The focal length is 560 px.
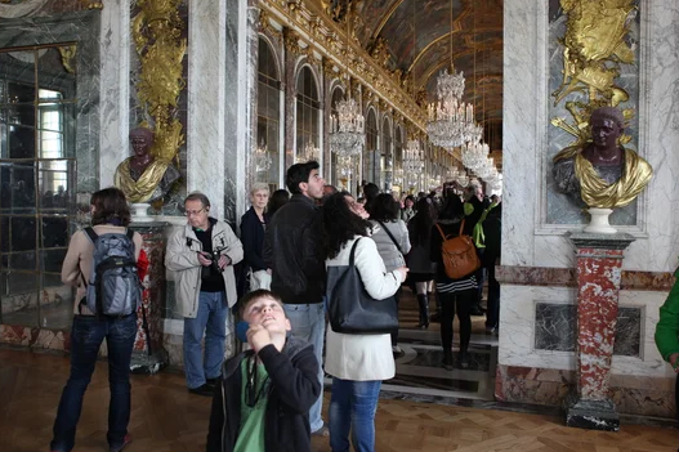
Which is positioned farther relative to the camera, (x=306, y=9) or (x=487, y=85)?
(x=487, y=85)

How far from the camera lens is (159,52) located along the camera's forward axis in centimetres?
560

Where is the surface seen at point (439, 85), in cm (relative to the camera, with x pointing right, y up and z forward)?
(171, 239, 943)

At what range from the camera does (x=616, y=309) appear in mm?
4059

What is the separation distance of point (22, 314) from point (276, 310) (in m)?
5.64

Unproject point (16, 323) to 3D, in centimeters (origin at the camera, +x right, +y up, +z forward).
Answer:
(-365, -110, 644)

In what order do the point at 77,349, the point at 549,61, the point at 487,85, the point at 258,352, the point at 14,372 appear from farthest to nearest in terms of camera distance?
the point at 487,85
the point at 14,372
the point at 549,61
the point at 77,349
the point at 258,352

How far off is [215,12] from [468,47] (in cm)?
1635

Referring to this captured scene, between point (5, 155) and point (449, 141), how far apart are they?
662 cm

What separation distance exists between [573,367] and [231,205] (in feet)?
11.2

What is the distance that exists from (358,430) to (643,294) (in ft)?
8.58

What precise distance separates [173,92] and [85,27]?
4.14ft

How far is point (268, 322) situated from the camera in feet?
6.22

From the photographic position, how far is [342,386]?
3179 millimetres

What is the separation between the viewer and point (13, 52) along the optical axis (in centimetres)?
632

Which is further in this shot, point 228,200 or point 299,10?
point 299,10

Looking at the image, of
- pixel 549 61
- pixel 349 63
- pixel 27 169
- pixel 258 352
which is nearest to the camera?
pixel 258 352

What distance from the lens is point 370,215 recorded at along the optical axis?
525 cm

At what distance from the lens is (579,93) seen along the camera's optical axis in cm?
442

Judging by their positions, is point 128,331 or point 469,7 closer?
point 128,331

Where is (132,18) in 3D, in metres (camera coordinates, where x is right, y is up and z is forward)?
(-2.11, 2.11, 5.73)

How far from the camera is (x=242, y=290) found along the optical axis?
16.9ft

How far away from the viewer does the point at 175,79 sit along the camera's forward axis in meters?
5.56
